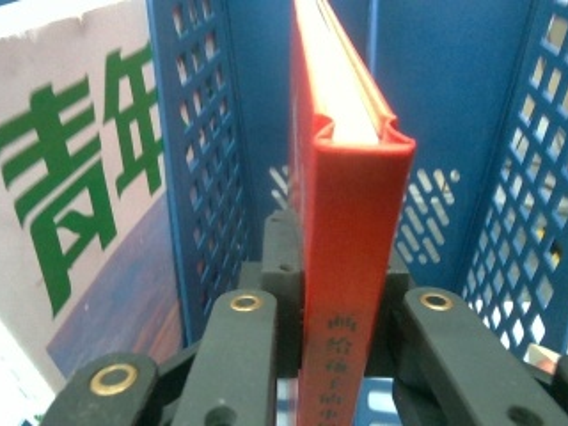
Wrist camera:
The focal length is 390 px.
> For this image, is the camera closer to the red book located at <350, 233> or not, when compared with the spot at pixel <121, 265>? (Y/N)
Y.
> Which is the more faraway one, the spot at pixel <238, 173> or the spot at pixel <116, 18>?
spot at pixel <238, 173>
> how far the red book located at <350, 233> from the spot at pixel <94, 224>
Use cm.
9.5
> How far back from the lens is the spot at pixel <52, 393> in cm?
10.7
